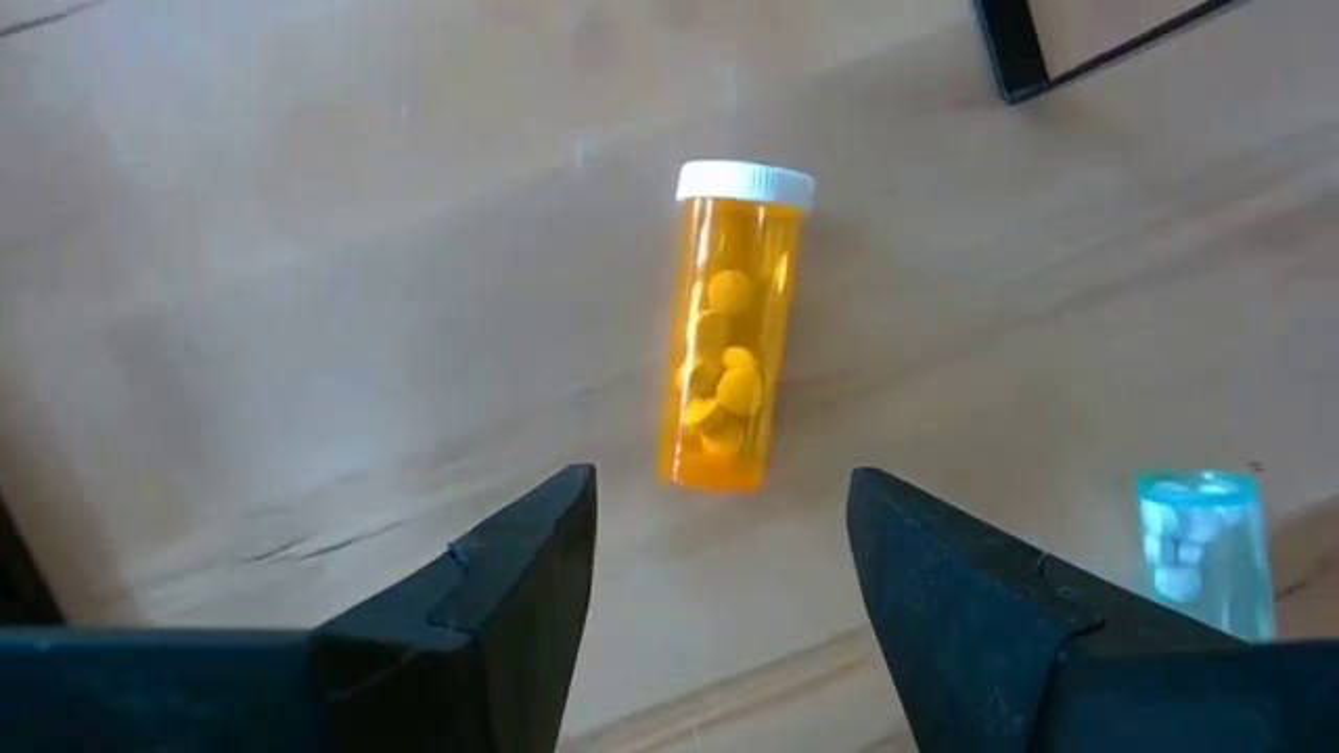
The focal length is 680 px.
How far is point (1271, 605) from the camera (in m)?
0.162
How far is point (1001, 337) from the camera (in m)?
0.158
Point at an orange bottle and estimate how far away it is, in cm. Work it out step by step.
Position in the image: (731, 329)
Edges: (696, 487), (750, 161)
Apparent size = sqrt((750 - 696)^2 + (487 - 161)^2) = 330 px
True size ≈ 6.7 cm
Depth = focal length * true size / apparent size = 680 * 6.7 / 330 = 13.8 cm
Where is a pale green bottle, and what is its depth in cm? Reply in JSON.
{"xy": [1204, 542], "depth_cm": 15.6}
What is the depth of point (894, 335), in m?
0.156
